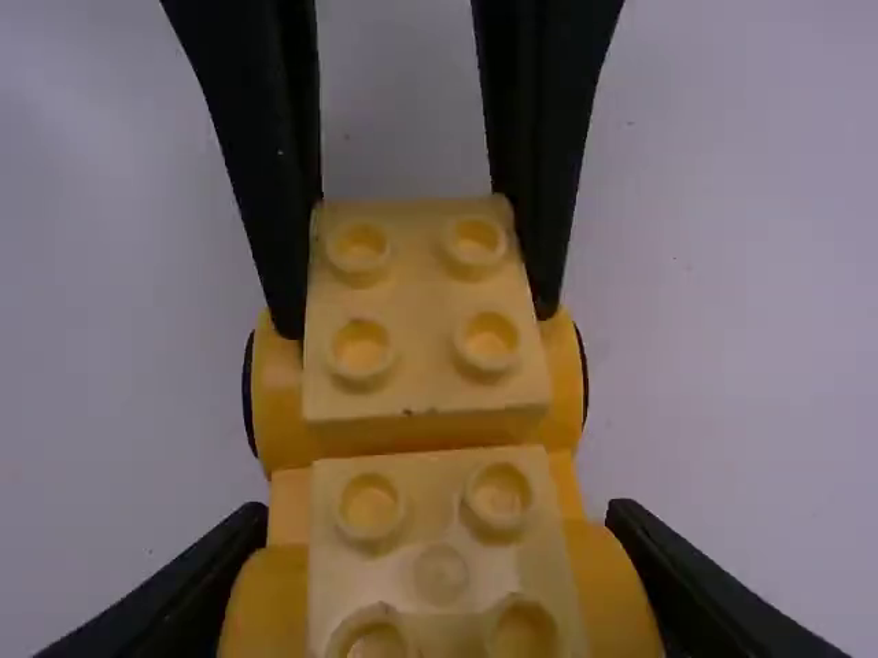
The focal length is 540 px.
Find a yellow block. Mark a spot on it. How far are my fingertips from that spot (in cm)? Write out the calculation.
Where the fingertips would meet: pixel (444, 532), depth ~ 9.5 cm
Yellow block: pixel (421, 329), depth ~ 7.3 cm
Forward = object depth - fingertip depth = 7.3 - 9.5 = -2.2 cm
Right of the fingertips ~ -0.3 cm
Down from the fingertips ~ -3.6 cm
Straight-line distance = sqrt(forward**2 + right**2 + down**2) = sqrt((-2.2)**2 + (-0.3)**2 + (-3.6)**2) = 4.2 cm
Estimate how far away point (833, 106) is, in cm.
19.5
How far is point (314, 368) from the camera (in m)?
0.070
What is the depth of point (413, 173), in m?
0.163
